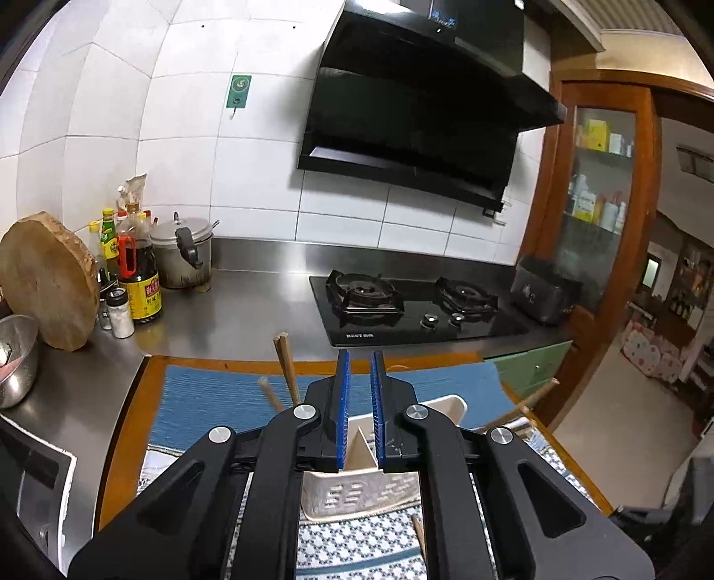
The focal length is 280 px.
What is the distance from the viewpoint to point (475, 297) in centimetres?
98.7

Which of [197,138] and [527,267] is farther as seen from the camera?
[527,267]

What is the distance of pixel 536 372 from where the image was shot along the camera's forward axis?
937 millimetres

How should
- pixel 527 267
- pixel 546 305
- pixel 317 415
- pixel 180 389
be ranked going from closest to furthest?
pixel 317 415
pixel 180 389
pixel 546 305
pixel 527 267

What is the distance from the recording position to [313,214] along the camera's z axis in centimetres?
97.1

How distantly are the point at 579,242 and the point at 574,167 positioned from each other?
1.307 ft

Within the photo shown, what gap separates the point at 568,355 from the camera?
1.002 metres

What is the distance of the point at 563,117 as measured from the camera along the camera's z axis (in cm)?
69.9

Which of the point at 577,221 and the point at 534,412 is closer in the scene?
the point at 577,221

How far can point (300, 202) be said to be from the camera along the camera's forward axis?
36.80 inches

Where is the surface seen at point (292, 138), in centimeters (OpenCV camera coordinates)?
(-23.3, -51.6, 82.6)

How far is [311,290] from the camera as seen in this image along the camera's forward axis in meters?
0.908

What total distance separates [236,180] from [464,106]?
892 mm

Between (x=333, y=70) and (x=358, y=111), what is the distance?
17.3 centimetres

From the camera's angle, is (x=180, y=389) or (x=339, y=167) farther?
(x=339, y=167)

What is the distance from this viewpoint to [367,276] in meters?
0.946

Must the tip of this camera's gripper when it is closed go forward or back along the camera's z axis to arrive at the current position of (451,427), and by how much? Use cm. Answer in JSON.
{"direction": "back", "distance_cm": 6.0}

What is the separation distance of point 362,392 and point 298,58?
103.3 centimetres

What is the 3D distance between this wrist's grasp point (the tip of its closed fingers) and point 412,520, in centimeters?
30.1

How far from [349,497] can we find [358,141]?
93.1 centimetres

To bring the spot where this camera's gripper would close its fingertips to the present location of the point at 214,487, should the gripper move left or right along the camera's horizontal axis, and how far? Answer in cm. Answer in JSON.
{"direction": "left", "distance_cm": 3.3}

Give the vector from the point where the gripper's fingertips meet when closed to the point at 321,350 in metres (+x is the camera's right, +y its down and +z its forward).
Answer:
(-0.088, 0.107, 0.487)

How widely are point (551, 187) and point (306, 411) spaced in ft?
5.160

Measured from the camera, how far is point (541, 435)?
39.3 cm

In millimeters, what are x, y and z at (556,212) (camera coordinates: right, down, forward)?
(1025, -396, 1131)

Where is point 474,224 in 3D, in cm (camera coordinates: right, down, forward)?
(53.6, -30.0, 118.7)

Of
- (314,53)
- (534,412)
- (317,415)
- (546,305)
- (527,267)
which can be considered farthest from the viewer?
(534,412)
